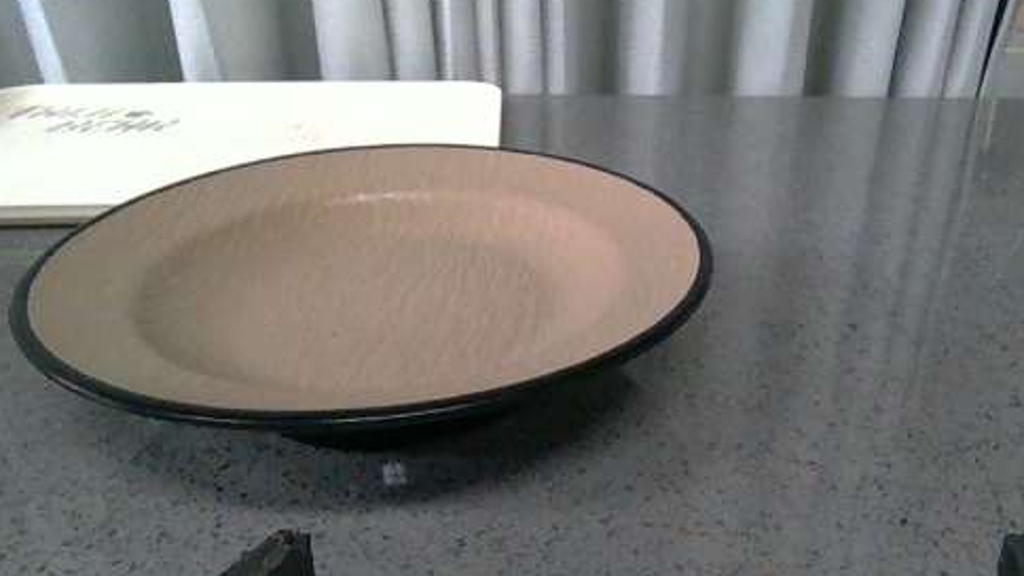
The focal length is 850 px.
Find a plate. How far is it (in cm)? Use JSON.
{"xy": [369, 289], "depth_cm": 32.3}
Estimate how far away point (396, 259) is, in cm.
34.1
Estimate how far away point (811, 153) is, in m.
0.571
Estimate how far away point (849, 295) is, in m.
0.372
